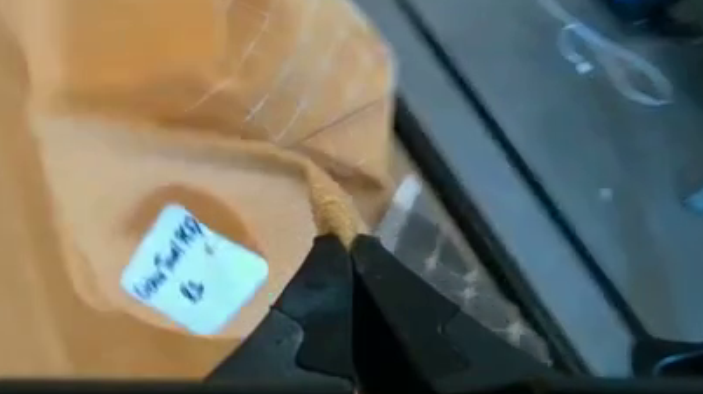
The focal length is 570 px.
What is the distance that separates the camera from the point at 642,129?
2.226 metres

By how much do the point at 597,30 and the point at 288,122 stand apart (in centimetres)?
240.1

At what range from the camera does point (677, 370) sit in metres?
1.546

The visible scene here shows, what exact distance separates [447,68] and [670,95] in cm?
117.6

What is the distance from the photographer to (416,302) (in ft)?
0.258

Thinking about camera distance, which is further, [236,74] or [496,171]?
[496,171]

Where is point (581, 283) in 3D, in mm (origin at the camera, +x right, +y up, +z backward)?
(640, -241, -1673)

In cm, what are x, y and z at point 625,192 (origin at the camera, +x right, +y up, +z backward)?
(90.1, 1.7, -197.9)

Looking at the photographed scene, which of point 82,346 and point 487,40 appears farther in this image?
point 487,40

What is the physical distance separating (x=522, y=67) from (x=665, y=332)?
95.4 cm

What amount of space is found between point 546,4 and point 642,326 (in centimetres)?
133.3

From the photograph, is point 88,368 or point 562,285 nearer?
point 88,368

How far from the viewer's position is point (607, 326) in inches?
64.43

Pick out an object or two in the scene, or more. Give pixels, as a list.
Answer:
- white label (191, 272)

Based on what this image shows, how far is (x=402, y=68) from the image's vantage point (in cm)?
175.9

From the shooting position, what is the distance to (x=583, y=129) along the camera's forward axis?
204.5cm

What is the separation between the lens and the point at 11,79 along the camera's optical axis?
364mm

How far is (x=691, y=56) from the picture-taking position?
108.42 inches
